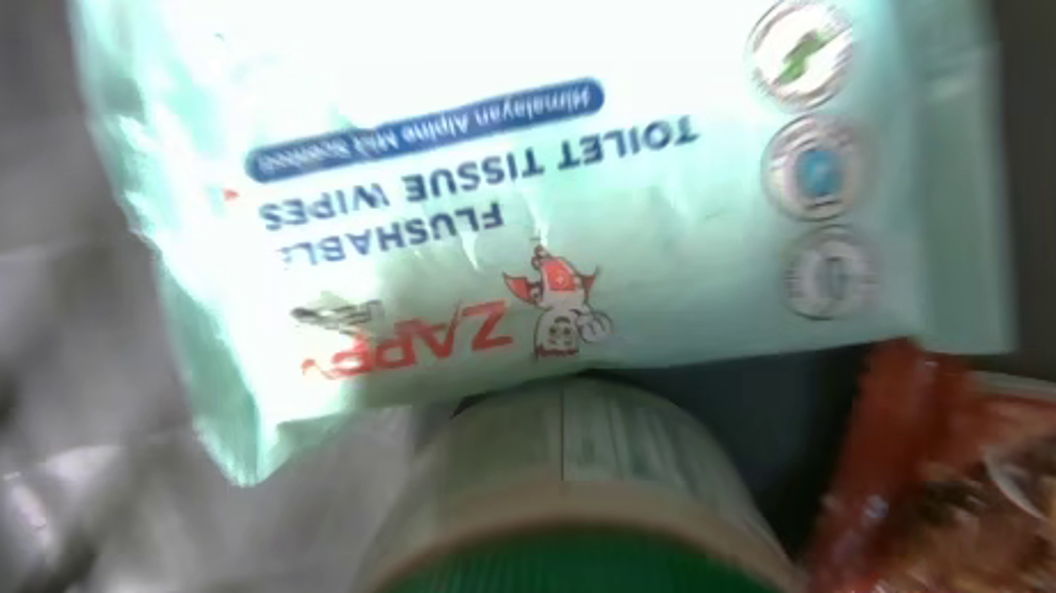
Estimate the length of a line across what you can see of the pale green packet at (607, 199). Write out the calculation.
Physical span ≈ 12.9 cm
Endpoints: (136, 227), (998, 176)
Apparent span = √((998 − 136)² + (227 − 176)²) = 864 px
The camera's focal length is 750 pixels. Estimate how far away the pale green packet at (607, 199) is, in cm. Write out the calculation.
Depth = focal length × physical span ÷ apparent span = 750 × 12.9 ÷ 864 = 11.2 cm
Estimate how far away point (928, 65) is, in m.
0.105
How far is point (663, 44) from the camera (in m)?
0.099
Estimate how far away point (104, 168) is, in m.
0.126
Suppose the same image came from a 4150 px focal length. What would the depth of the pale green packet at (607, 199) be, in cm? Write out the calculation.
Depth = focal length × physical span ÷ apparent span = 4150 × 12.9 ÷ 864 = 62.0 cm
